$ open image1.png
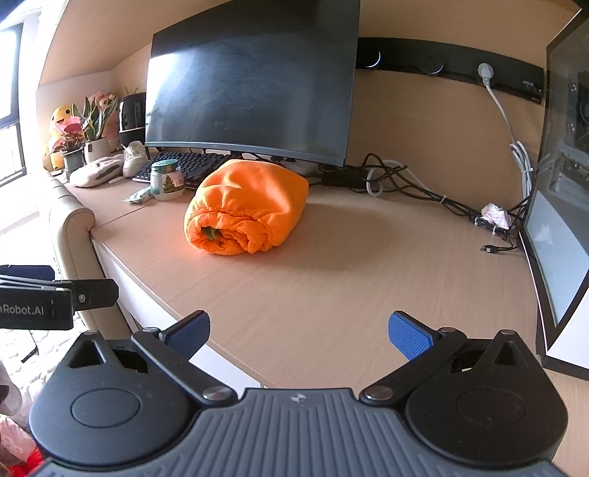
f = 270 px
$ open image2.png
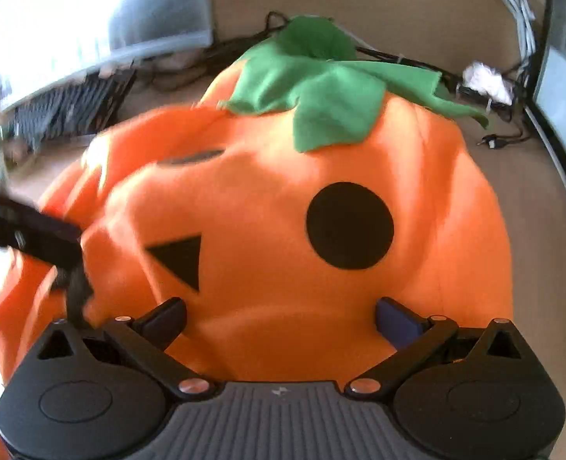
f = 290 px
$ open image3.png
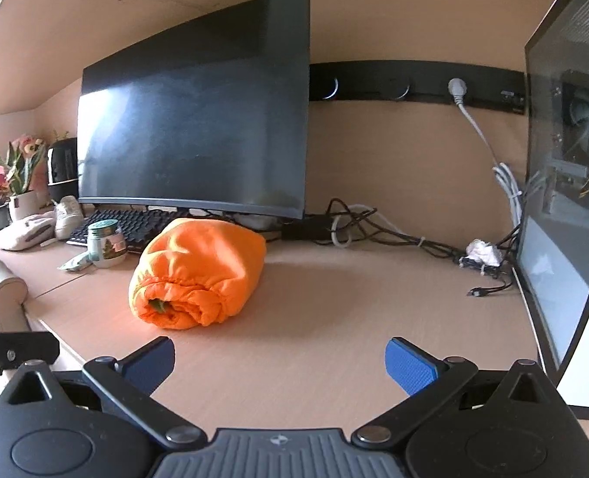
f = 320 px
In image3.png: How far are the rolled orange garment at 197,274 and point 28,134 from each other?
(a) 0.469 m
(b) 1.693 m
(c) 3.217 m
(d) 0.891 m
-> b
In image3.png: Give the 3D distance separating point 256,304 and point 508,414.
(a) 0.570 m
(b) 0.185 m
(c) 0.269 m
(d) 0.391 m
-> d
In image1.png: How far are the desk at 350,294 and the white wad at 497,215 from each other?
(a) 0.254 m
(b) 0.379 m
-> b
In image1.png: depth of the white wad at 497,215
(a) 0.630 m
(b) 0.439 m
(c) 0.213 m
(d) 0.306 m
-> b
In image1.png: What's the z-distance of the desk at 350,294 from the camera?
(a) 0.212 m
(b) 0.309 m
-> b
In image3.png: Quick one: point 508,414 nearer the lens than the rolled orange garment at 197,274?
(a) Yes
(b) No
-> a
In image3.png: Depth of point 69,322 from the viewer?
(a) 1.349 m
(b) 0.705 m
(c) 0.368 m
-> c
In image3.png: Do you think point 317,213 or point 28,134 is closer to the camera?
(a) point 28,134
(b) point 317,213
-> b
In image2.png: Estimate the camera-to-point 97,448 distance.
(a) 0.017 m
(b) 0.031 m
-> b
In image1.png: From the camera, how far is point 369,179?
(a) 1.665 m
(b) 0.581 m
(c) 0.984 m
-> b
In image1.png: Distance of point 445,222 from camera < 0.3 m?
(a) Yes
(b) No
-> b
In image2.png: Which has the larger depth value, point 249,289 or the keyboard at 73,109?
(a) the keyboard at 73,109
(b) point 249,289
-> a
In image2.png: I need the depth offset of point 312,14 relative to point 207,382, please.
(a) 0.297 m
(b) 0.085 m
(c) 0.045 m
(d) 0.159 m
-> a
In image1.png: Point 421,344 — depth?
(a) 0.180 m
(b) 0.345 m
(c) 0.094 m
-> c
